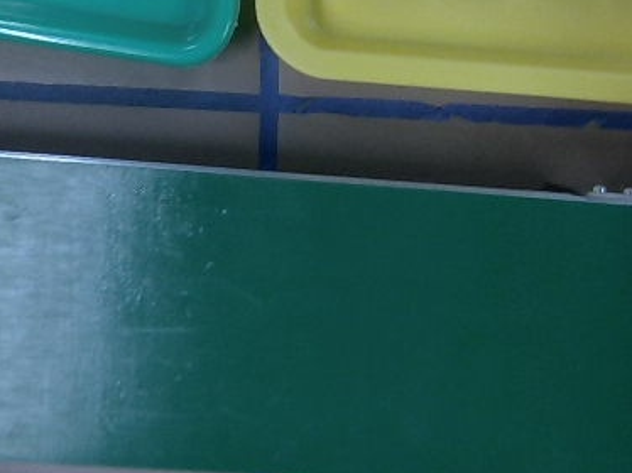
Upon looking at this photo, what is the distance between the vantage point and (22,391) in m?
0.388

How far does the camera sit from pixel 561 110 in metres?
0.418

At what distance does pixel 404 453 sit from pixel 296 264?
0.107 meters

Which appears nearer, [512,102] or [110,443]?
[110,443]

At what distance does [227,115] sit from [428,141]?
0.358 ft

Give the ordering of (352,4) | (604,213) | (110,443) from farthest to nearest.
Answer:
(352,4)
(110,443)
(604,213)

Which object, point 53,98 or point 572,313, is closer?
point 572,313

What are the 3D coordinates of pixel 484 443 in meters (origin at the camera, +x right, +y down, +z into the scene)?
(0.082, 0.101, 0.376)

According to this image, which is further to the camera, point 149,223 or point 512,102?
point 512,102

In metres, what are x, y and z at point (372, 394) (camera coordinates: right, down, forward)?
(0.027, 0.076, 0.376)

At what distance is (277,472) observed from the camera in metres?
0.383

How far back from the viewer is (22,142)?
441mm

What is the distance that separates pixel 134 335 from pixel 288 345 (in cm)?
7.2

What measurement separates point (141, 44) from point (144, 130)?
0.051 metres

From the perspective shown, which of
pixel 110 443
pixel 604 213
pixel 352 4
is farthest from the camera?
pixel 352 4

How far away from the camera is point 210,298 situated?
0.376m

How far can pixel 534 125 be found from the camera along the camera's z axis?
421mm

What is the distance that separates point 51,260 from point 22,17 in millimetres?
126

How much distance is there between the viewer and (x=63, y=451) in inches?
15.32

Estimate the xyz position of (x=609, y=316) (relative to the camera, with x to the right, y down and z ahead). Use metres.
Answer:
(0.140, 0.038, 0.364)

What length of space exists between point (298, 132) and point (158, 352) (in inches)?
5.43

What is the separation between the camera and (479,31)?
413 mm

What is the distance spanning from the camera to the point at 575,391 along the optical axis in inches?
14.56
